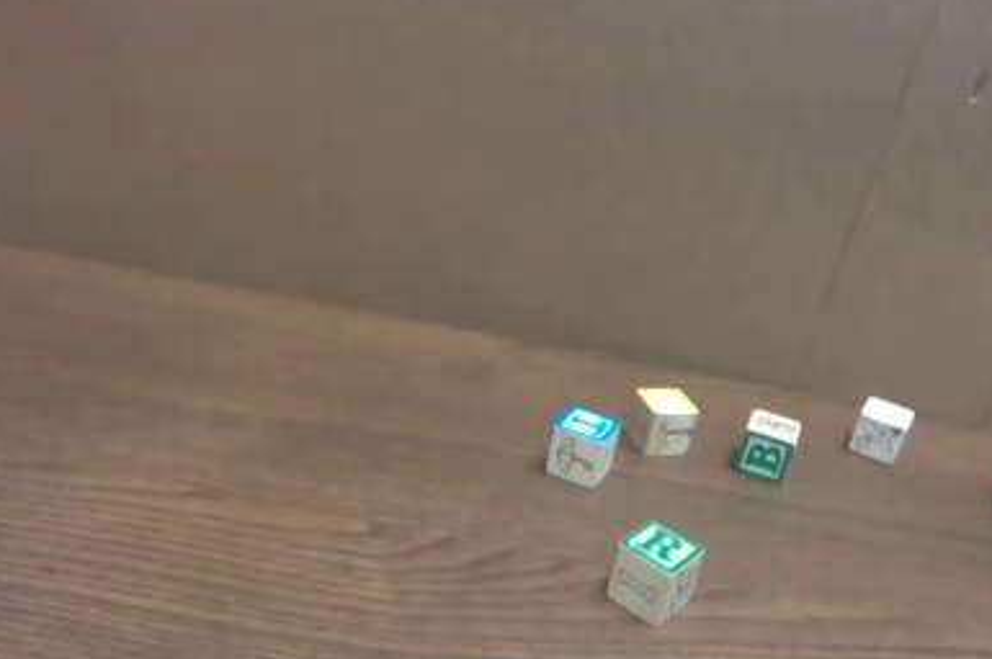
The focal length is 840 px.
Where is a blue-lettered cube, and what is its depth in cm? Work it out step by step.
Position in the image: (583, 431)
Endpoints: (571, 479), (594, 411)
Apparent size = √((594 − 571)² + (479 − 411)²) = 72 px
Physical size ≈ 3.9 cm
Depth = focal length × physical size / apparent size = 840 × 3.9 / 72 = 45.5 cm
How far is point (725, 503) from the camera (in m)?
0.47
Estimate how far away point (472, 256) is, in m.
0.61
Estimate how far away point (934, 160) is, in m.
0.54
